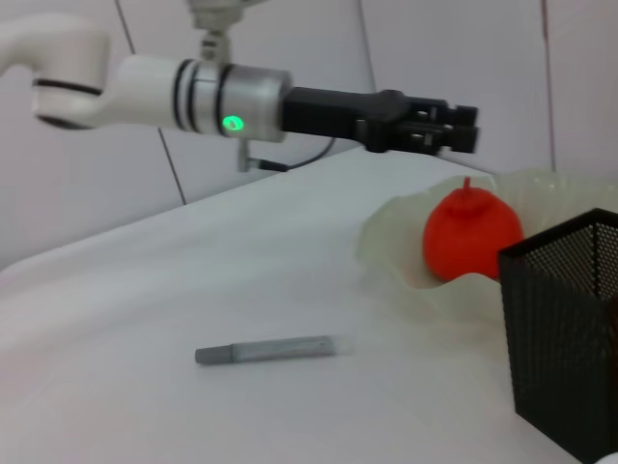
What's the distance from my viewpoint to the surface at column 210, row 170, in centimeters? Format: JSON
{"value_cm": 89.9}
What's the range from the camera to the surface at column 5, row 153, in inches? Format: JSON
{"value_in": 30.8}
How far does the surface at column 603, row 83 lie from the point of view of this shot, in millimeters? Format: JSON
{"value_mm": 521}
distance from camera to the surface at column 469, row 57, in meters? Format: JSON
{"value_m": 0.688}
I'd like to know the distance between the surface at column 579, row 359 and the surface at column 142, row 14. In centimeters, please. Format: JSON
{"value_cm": 71.2}
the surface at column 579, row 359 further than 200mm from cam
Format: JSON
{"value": true}
